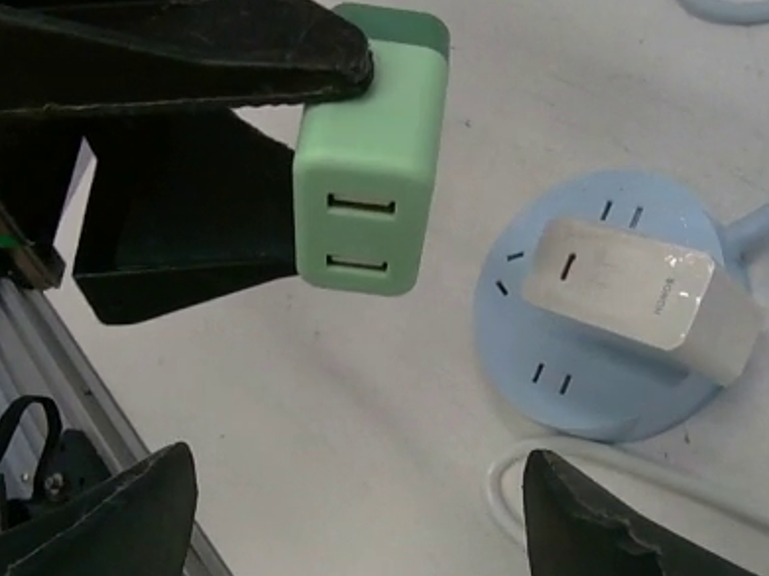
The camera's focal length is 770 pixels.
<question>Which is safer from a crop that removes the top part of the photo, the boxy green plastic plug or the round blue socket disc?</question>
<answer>The round blue socket disc.</answer>
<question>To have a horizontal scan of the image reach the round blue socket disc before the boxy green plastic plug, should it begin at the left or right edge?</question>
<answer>Right.</answer>
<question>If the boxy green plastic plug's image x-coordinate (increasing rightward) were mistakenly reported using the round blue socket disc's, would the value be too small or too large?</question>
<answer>Too large.</answer>
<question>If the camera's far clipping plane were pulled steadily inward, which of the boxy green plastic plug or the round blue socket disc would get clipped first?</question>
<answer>The round blue socket disc.</answer>
